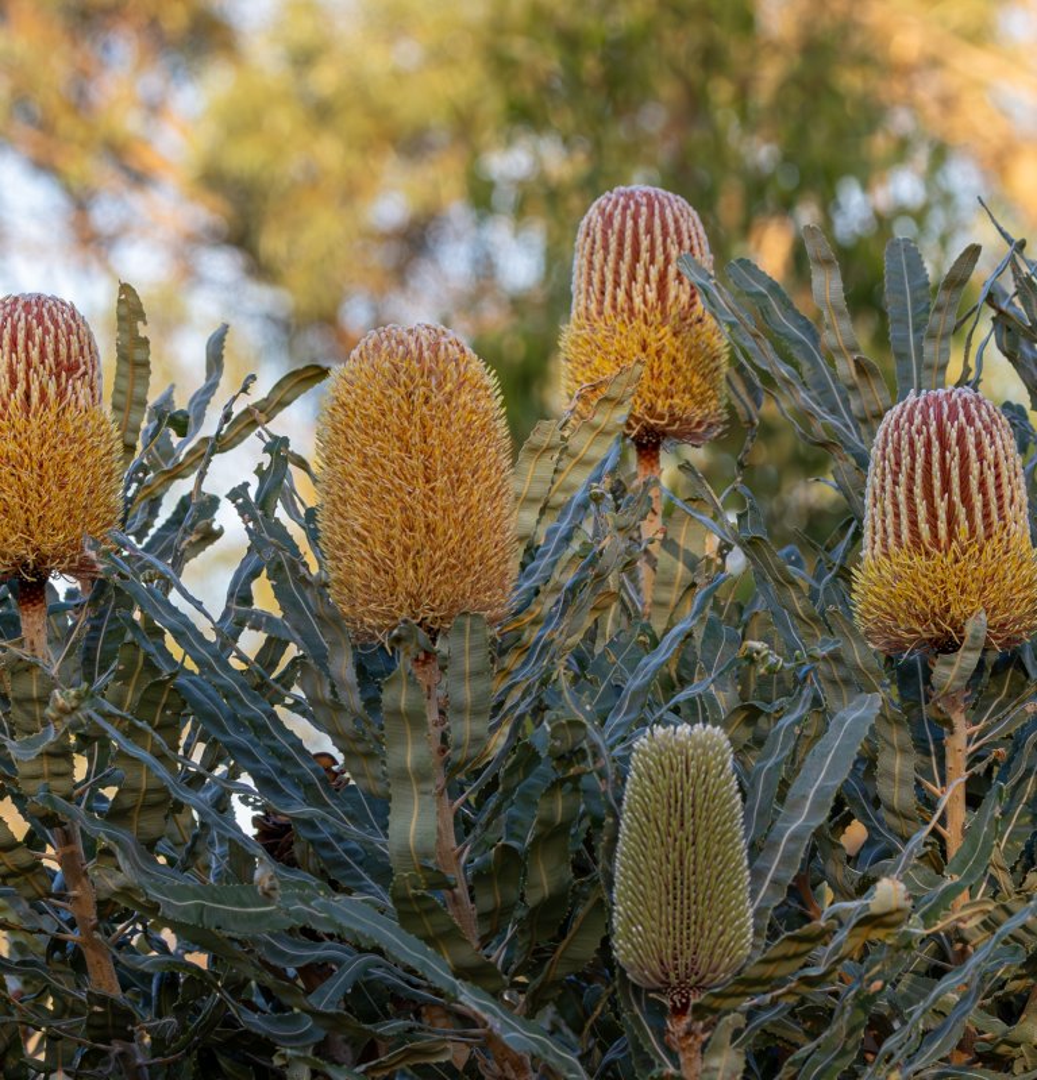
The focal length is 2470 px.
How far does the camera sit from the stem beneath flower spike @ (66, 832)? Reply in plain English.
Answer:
Maybe 102.0 cm.
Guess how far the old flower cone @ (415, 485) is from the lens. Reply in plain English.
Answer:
Somewhere near 99.5 cm.
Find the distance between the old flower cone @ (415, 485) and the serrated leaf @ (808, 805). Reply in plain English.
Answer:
The distance is about 20.3 cm.
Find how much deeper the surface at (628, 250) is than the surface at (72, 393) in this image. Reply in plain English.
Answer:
It's 24.3 cm farther away.
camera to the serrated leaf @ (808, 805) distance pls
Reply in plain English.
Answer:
Close to 94.2 cm.
